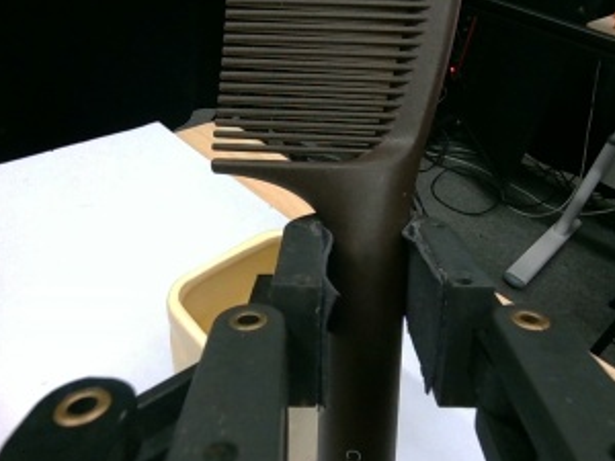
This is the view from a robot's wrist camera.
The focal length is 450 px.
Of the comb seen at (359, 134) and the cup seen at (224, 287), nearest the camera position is the comb.
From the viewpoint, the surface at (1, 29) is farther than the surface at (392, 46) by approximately 691 mm.
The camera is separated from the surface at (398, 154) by 90 mm.
